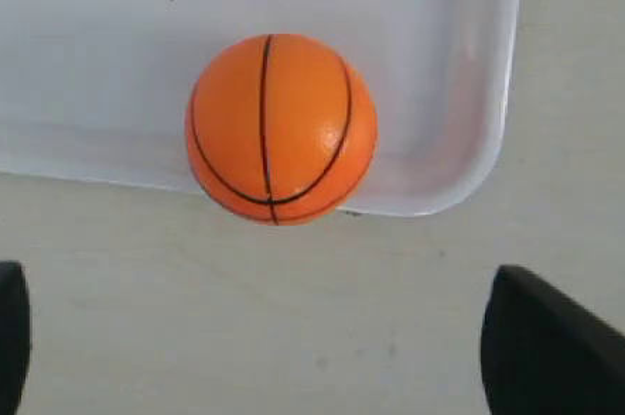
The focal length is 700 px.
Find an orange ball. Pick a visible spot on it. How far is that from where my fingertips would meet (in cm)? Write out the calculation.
Where the fingertips would meet: at (262, 314), depth ~ 12.0 cm
Orange ball: at (282, 119), depth ~ 19.3 cm
Forward = object depth - fingertip depth = 19.3 - 12.0 = 7.3 cm
Right of the fingertips ~ 0.5 cm
Down from the fingertips ~ -3.5 cm
Total distance = sqrt(forward**2 + right**2 + down**2) = sqrt(7.3**2 + 0.5**2 + (-3.5)**2) = 8.1 cm
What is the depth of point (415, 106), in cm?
24.3
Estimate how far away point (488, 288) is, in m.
0.246
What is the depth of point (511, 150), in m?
0.240
